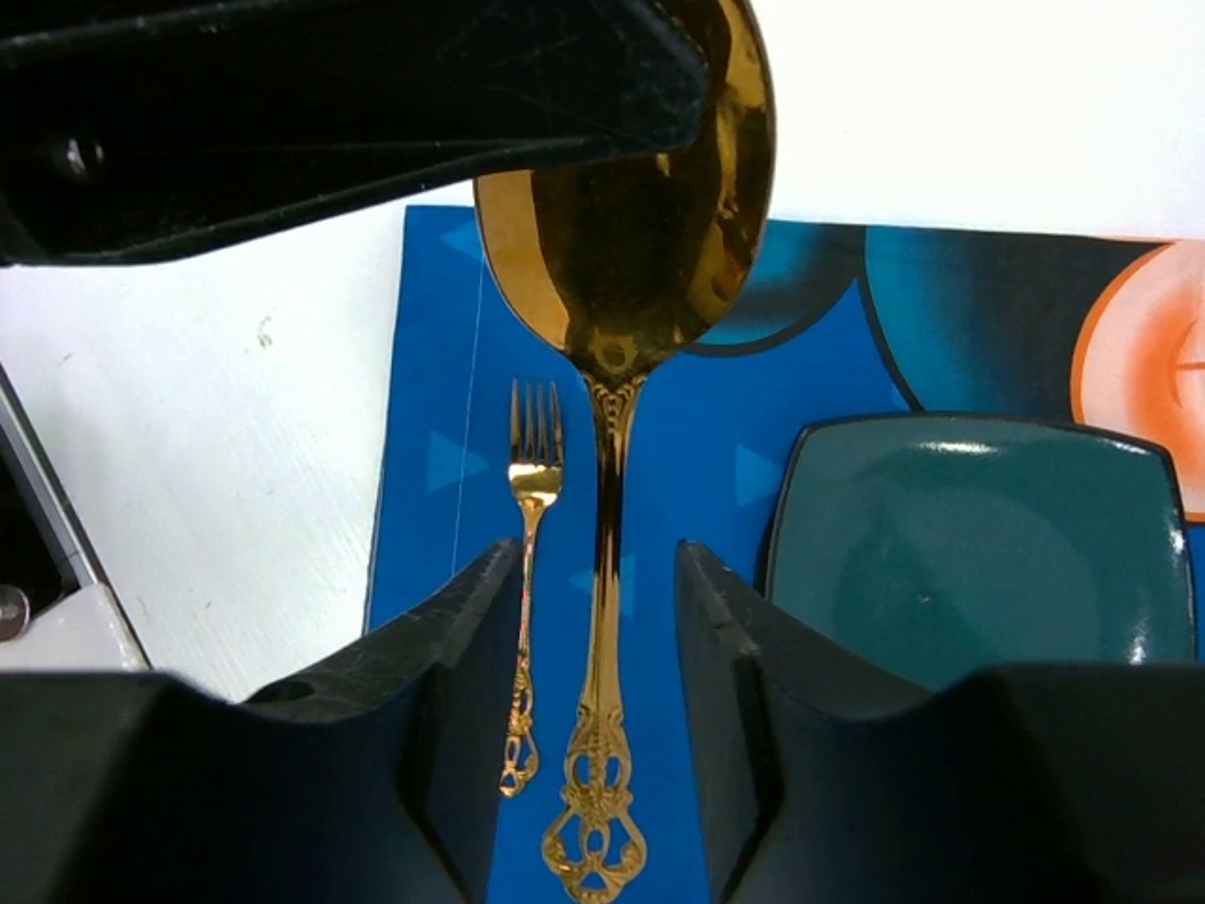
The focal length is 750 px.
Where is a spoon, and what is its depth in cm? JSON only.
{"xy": [622, 258], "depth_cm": 11.4}
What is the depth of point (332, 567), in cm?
38.1
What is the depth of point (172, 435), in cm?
39.9
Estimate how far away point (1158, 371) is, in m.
0.353
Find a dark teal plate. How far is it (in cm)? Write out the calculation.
Location: (947, 545)
Endpoints: (768, 565), (1180, 528)
Size in pixels = √((1180 − 768)² + (565 − 528)²) = 414 px
Actual size ≈ 18.2 cm
Depth = focal length × actual size / size in pixels = 750 × 18.2 / 414 = 33.0 cm
